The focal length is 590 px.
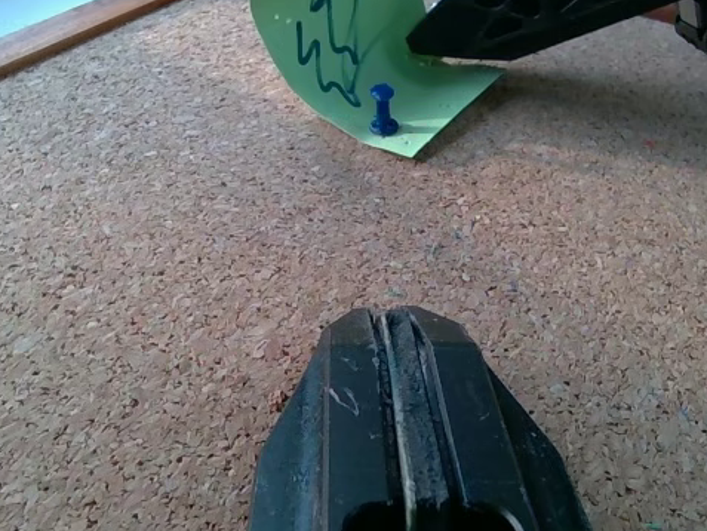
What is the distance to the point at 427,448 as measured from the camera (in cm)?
6.5

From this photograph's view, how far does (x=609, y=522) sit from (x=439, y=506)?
0.04 metres

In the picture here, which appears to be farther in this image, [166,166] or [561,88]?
[561,88]

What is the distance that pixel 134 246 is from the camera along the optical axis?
12.5 cm

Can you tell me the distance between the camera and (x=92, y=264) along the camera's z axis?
4.76 inches

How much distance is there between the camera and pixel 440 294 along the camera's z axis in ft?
0.39

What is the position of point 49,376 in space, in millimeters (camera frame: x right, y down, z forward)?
(-55, 20, 101)

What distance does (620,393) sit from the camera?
10.6 centimetres

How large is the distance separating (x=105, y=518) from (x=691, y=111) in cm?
18.3

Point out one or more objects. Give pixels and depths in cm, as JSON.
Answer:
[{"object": "note", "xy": [347, 27], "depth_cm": 16.4}]

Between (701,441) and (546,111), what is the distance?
0.10 m

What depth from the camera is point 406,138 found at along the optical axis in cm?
15.6

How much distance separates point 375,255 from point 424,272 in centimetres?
1.1

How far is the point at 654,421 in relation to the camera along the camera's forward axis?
0.10 metres

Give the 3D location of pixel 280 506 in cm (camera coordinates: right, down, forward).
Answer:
(-0.8, 2.7, 6.3)

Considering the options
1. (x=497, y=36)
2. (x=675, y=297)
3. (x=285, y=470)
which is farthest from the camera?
(x=497, y=36)

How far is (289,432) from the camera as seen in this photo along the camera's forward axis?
0.07 meters

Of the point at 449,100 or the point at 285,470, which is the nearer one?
the point at 285,470
